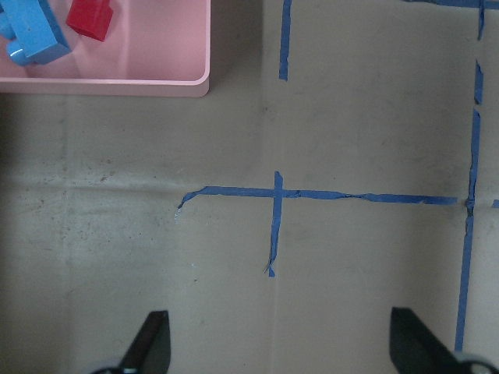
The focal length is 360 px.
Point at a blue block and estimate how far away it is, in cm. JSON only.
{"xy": [28, 22], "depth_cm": 37.6}
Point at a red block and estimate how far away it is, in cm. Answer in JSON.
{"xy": [89, 17], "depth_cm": 38.0}
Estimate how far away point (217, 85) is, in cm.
42.6
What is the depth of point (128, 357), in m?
0.112
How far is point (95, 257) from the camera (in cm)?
43.1
